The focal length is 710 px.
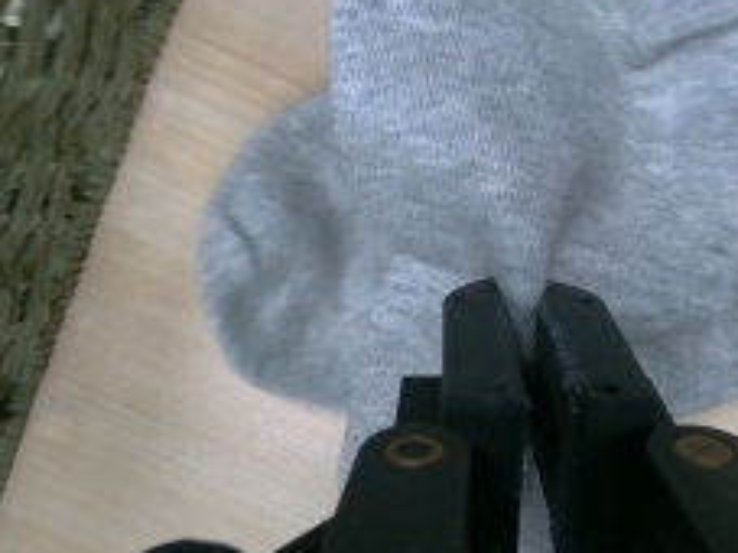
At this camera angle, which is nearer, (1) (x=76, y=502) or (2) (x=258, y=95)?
(2) (x=258, y=95)

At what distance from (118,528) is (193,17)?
0.13 m

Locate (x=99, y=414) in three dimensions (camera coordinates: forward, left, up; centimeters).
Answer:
(18.4, 6.6, -3.5)

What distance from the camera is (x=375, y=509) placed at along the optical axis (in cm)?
6.3

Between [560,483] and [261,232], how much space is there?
3.79 inches

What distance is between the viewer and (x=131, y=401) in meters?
0.18

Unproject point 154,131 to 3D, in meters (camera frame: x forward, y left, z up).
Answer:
(0.172, 0.049, 0.034)

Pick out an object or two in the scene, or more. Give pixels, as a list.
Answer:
- grey sock (547,151)

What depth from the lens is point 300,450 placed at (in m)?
0.17

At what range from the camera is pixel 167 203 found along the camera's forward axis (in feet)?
0.57

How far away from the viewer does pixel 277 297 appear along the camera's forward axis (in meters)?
0.16

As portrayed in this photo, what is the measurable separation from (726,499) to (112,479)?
0.16 metres

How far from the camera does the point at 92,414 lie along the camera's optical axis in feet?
0.60

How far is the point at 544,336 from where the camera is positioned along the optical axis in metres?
0.09

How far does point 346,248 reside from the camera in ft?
0.52

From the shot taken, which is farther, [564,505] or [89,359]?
[89,359]

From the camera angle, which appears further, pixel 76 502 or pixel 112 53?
pixel 76 502

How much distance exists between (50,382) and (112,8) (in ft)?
0.30
